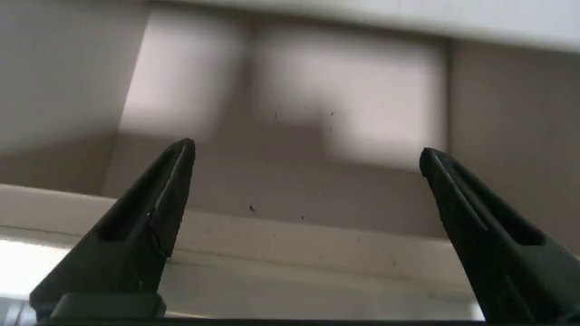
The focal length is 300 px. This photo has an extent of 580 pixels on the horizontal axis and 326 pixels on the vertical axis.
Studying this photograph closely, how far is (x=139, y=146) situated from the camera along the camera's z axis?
1.148 feet

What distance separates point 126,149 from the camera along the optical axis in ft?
1.15
